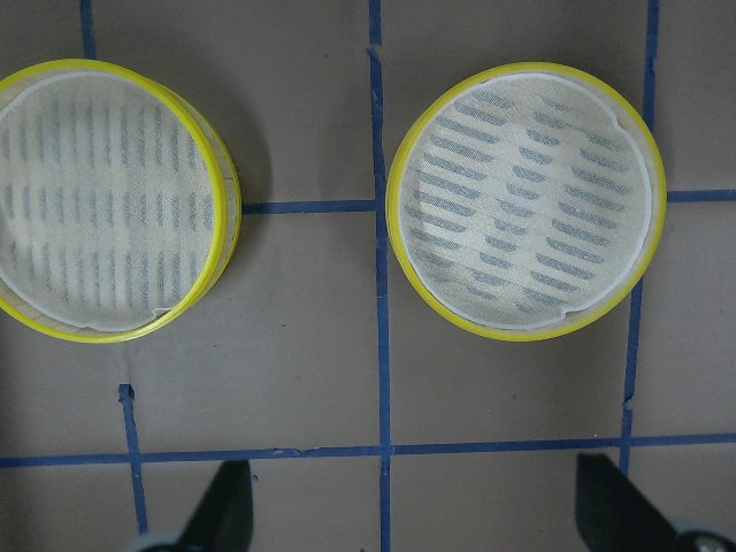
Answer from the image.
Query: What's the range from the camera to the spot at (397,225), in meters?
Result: Approximately 0.443 m.
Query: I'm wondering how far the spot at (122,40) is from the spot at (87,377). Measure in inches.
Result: Approximately 12.0 in.
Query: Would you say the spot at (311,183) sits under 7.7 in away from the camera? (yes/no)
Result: No.
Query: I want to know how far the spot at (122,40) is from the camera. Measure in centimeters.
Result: Approximately 45.0 cm.
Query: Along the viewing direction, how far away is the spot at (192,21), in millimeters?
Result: Approximately 448 mm.
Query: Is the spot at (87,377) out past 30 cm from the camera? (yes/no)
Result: Yes.
